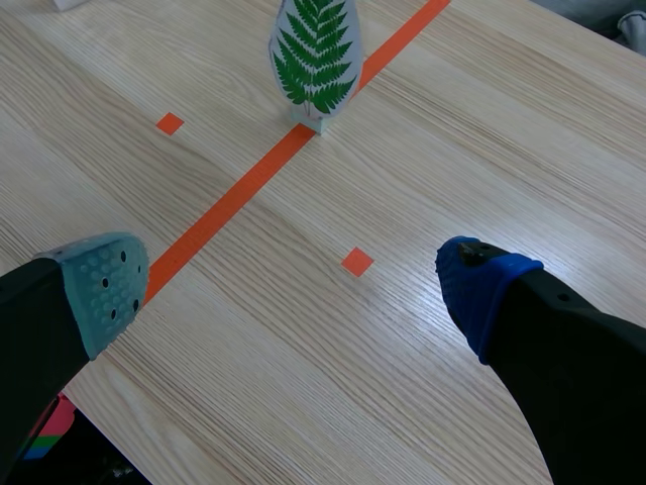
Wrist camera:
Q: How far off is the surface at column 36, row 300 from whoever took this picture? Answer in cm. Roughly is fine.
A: 8 cm
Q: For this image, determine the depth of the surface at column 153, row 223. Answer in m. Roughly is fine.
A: 0.33 m
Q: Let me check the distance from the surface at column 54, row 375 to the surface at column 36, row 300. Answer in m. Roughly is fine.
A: 0.02 m
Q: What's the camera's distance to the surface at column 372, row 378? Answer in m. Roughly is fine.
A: 0.29 m
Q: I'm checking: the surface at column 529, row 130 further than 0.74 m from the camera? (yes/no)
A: no
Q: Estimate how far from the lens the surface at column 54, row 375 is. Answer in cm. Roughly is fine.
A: 9 cm
